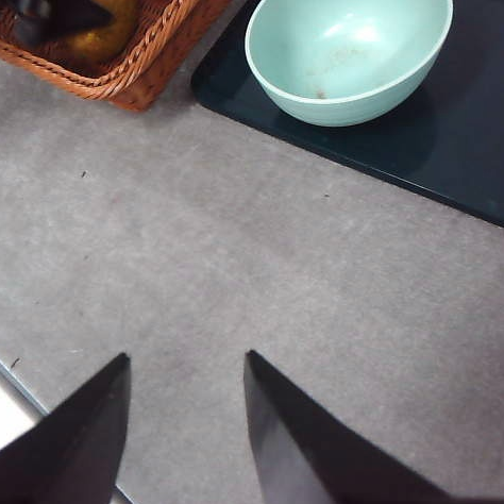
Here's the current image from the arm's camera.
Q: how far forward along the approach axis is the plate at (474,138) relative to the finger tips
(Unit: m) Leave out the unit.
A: 0.195
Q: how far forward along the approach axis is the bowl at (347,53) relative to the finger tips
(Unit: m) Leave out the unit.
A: 0.272
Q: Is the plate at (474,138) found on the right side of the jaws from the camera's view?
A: yes
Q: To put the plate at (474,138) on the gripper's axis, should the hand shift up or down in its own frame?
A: up
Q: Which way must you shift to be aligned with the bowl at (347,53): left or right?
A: right
